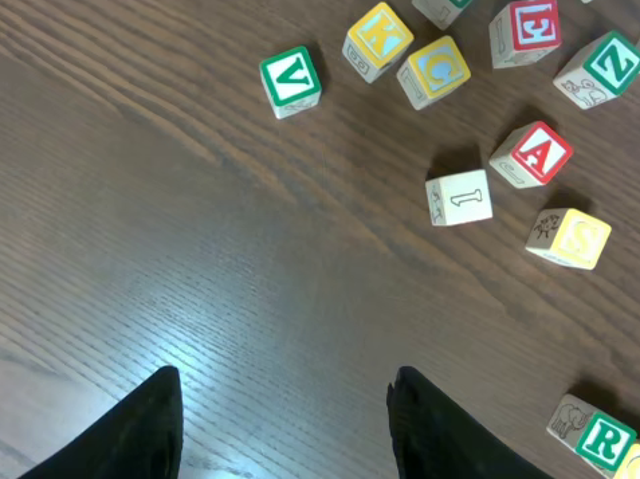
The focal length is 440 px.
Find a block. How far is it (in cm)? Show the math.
Location: (379, 38)
Endpoints: (352, 63), (400, 21)
Apparent size = sqrt((400 - 352)^2 + (63 - 21)^2) = 64 px
True size: about 3.8 cm
Depth = focal length * true size / apparent size = 440 * 3.8 / 64 = 26.1 cm
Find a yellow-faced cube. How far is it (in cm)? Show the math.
Location: (569, 235)
Endpoints: (557, 263), (579, 213)
Apparent size = sqrt((579 - 557)^2 + (263 - 213)^2) = 55 px
True size: about 3.3 cm
Depth = focal length * true size / apparent size = 440 * 3.3 / 55 = 26.4 cm
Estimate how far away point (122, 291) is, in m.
0.300
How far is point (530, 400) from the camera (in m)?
0.299
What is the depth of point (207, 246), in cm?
29.9
